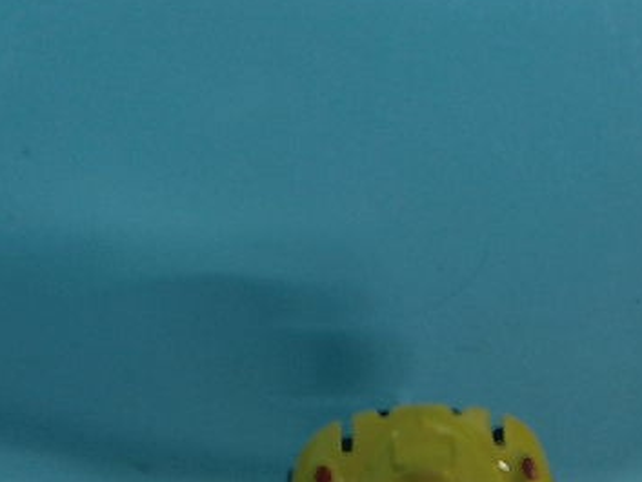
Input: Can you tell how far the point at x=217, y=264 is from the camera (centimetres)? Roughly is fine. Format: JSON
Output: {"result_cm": 18}
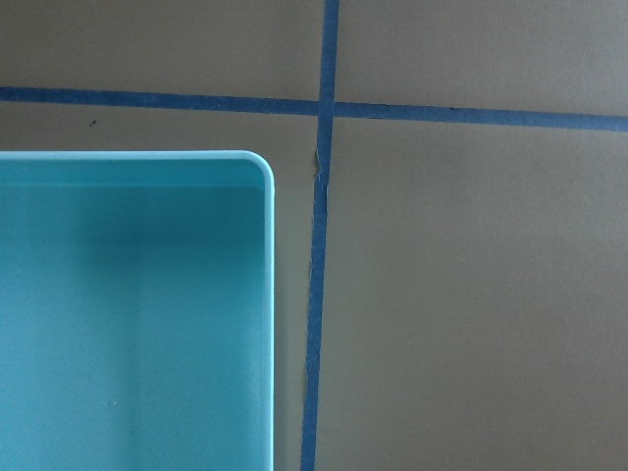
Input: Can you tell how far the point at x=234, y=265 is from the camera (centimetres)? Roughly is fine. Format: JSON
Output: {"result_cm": 32}
